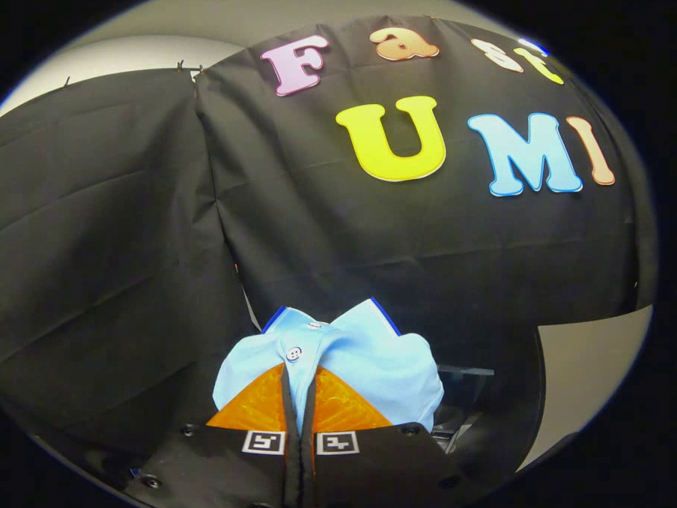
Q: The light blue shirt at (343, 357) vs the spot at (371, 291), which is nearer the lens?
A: light blue shirt at (343, 357)
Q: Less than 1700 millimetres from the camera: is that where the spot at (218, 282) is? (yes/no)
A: Yes.
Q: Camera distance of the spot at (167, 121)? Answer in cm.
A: 61.3
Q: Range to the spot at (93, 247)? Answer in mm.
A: 417
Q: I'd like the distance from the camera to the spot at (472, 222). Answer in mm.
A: 696
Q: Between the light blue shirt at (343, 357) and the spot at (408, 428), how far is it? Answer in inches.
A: 2.8
